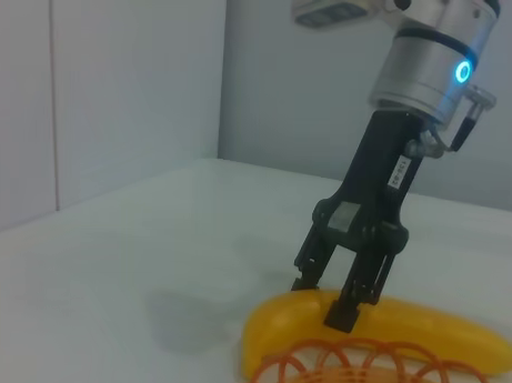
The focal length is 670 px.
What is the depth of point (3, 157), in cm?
64.5
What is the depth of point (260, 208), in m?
0.810
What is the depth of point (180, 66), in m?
0.916
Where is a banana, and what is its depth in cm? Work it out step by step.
Position in the image: (435, 326)
Edges: (242, 335), (494, 330)
Apparent size = √((494 − 242)² + (335 − 330)²) = 252 px
Actual size ≈ 17.5 cm
Distance = focal length × actual size / apparent size = 670 × 17.5 / 252 = 46.5 cm
